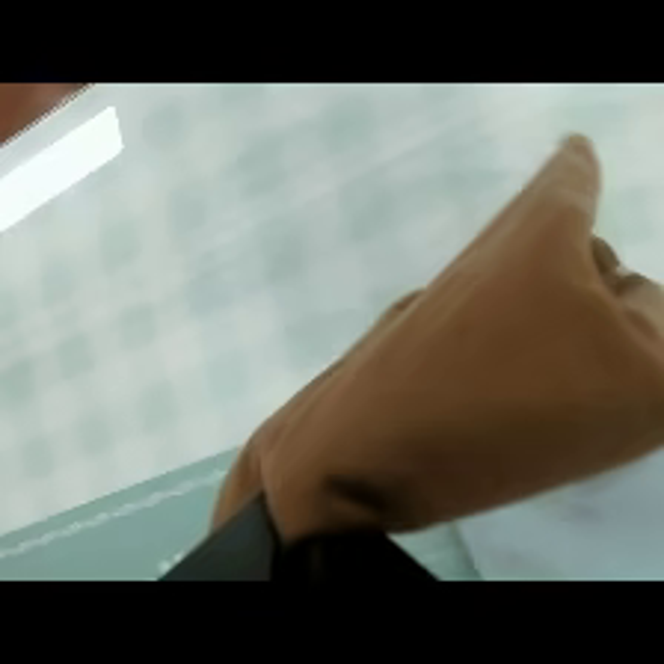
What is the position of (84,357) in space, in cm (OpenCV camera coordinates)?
(-19.7, -1.2, 65.8)

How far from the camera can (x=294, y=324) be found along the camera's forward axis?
1.861ft

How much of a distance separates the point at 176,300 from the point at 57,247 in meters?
0.150

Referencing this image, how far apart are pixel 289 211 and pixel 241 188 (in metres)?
0.051

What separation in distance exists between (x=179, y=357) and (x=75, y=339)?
0.395 feet

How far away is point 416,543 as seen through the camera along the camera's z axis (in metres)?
0.524

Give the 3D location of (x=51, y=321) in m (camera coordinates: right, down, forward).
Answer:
(-0.234, -0.047, 0.675)

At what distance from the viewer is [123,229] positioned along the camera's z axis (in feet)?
2.096

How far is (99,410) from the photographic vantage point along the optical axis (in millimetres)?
652

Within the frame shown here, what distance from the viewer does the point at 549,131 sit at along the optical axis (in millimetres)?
484

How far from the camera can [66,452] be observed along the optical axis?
26.32 inches

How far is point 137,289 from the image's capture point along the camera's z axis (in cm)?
63.2

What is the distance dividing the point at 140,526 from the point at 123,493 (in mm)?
35

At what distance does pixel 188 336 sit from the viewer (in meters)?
0.611

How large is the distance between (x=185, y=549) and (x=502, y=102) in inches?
17.77

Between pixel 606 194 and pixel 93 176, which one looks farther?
pixel 93 176

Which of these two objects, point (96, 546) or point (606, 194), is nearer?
point (606, 194)

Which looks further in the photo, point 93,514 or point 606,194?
point 93,514

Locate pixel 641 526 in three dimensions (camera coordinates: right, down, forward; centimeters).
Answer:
(23.3, 10.4, 45.0)

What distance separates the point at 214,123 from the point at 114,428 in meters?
0.295

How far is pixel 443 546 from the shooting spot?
0.516m
